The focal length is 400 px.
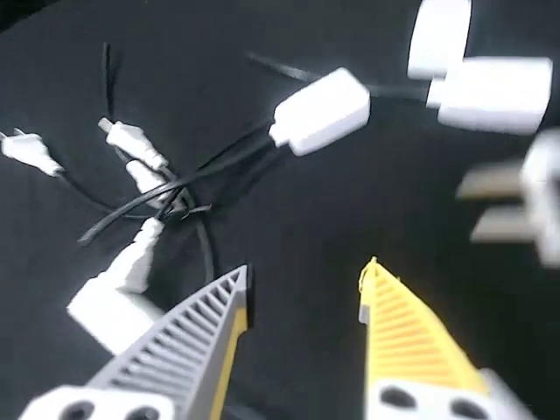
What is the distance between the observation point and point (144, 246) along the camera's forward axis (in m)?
0.210

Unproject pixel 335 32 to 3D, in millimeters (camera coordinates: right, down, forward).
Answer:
(45, -118, 275)

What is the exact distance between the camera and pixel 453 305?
0.602 feet

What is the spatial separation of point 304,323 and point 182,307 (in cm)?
10.7

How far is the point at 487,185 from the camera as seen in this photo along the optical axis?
20.5 centimetres

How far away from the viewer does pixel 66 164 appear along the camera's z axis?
0.274 m

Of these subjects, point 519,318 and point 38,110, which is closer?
point 519,318

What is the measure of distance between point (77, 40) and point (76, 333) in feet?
0.788

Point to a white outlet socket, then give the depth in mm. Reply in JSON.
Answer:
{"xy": [320, 111], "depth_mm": 225}

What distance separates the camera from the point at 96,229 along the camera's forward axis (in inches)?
9.04

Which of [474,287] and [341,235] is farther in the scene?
[341,235]

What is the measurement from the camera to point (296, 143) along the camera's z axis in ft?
0.743

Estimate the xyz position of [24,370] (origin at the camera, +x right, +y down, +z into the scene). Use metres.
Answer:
(-0.136, 0.091, 0.219)

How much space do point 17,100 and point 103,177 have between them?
0.122 metres

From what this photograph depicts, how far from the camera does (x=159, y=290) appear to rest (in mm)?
219

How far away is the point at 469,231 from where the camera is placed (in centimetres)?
19.7

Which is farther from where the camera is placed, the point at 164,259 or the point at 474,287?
the point at 164,259

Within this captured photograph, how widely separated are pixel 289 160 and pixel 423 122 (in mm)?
79
